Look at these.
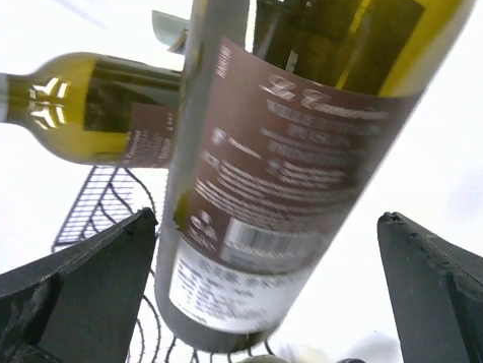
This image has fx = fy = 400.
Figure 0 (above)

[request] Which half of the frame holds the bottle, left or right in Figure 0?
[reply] left
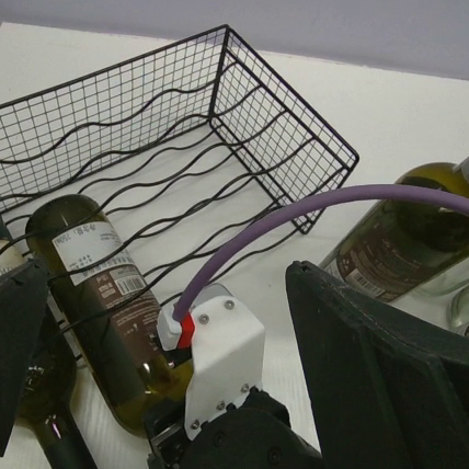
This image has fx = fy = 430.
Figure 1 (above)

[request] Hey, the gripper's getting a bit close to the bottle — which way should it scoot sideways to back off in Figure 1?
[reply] left
